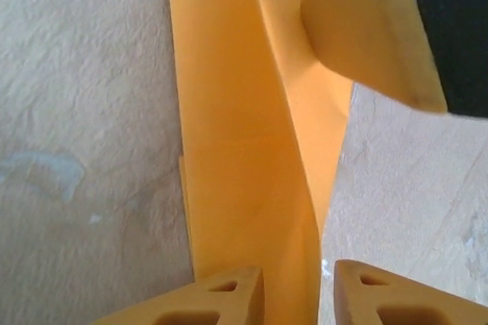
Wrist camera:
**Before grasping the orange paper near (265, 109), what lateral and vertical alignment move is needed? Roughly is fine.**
left 1cm / up 3cm

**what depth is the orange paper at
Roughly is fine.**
10cm

